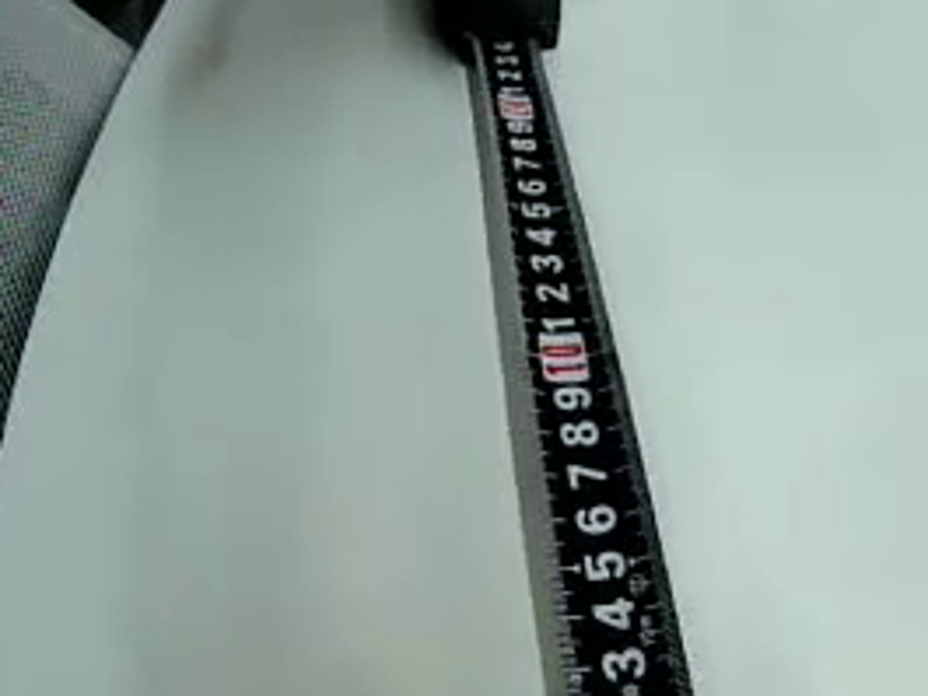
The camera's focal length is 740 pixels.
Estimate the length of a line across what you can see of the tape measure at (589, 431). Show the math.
Actual span ~ 2.6 cm
Edge pixels: (515, 448), (631, 423)
Span in the image = sqrt((631 - 515)**2 + (448 - 423)**2) = 119 px
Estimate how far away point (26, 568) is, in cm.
16.7
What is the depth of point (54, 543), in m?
0.169
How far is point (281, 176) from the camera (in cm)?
22.2
